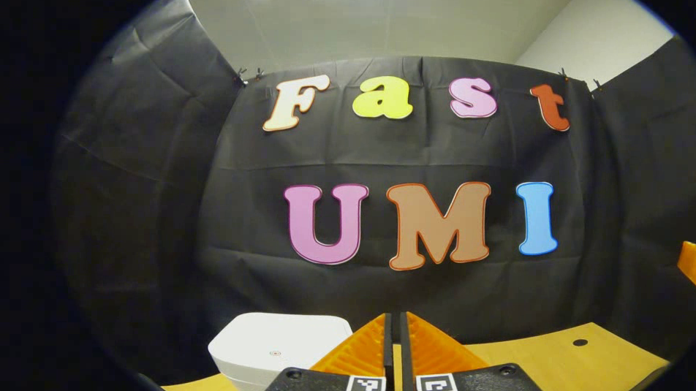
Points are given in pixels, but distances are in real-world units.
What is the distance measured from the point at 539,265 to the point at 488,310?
24.9 centimetres

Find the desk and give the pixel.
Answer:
(557, 368)

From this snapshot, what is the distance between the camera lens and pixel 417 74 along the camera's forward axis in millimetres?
808

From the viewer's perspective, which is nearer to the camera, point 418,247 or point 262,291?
point 418,247

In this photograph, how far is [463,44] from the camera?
4.728 ft

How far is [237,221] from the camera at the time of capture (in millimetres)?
844

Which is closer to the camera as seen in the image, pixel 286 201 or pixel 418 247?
pixel 418 247

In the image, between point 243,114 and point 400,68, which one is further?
point 243,114

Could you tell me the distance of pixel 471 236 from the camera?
0.635 meters

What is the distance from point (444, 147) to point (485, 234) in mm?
362

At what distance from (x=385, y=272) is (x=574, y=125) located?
0.954 meters

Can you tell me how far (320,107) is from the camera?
885 millimetres

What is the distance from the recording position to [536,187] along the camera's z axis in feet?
1.866

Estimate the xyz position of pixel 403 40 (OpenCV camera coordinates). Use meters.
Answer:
(0.399, -1.574, 1.578)

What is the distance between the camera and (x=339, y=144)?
0.819 metres

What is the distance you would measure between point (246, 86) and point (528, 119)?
132.6 cm

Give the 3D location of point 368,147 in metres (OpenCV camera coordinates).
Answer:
(0.066, -0.188, 0.787)

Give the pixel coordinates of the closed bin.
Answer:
(270, 352)

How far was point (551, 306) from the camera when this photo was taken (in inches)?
18.69
